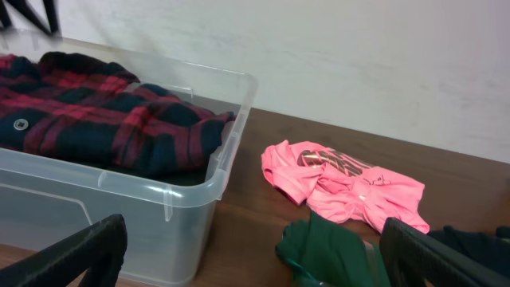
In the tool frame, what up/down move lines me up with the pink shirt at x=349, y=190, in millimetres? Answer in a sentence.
Move 129mm down.
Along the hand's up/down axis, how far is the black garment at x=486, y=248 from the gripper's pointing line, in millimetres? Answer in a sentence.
Jog 175mm down.
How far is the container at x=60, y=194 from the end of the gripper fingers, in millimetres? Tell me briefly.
Around 165mm to the container at x=60, y=194.
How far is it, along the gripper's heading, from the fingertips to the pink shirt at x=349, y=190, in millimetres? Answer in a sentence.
It's 216mm.
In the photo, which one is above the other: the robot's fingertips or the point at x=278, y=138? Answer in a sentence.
The point at x=278, y=138 appears above the robot's fingertips in the photo.
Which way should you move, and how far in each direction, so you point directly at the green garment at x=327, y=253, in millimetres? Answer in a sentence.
Slide 68mm right and 121mm down.
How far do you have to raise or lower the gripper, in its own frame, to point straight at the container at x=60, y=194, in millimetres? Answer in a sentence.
Go 40mm down.
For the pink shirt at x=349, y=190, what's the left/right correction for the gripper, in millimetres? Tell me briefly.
127mm right, more or less.
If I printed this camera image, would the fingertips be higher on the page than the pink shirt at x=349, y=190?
No.
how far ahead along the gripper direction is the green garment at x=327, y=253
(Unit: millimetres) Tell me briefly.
102mm forward.
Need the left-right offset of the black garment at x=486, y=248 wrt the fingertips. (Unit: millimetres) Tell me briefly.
283mm right, approximately.
